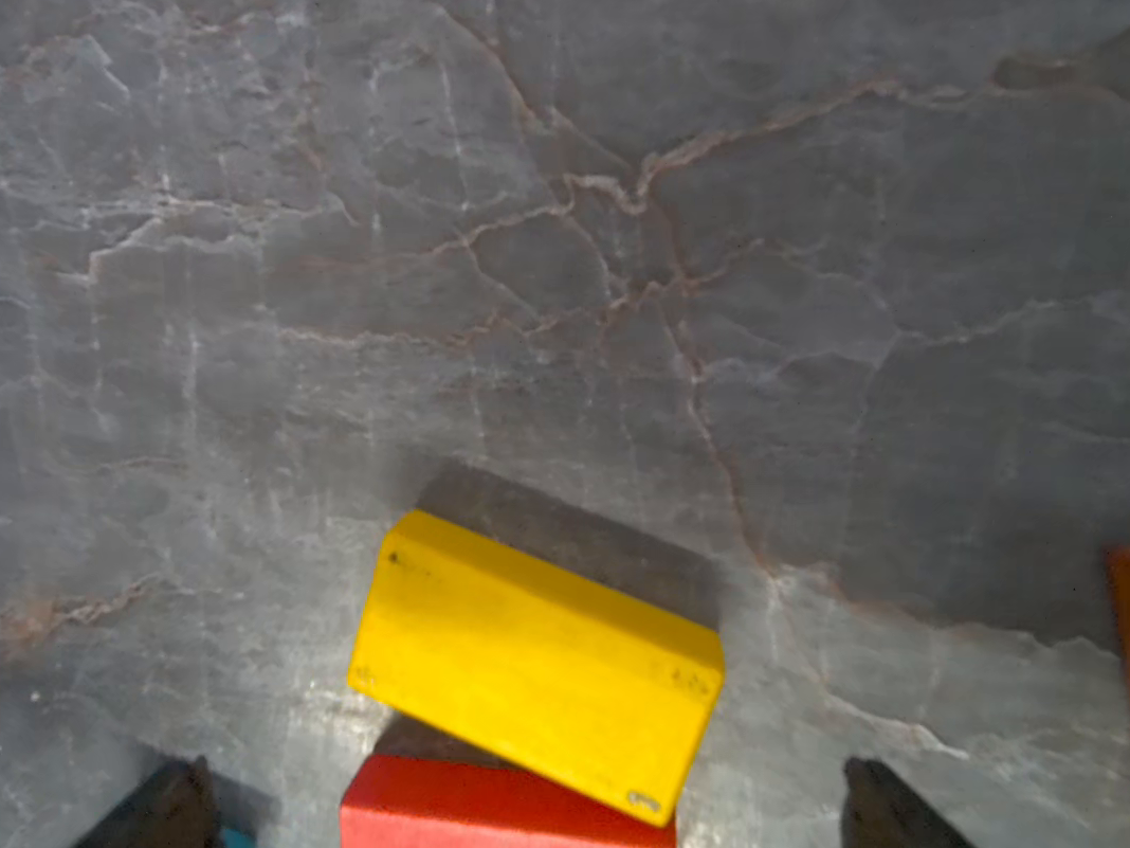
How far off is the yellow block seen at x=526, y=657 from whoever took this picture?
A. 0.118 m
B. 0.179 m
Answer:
A
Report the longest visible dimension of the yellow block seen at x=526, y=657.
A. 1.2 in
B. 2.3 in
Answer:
B
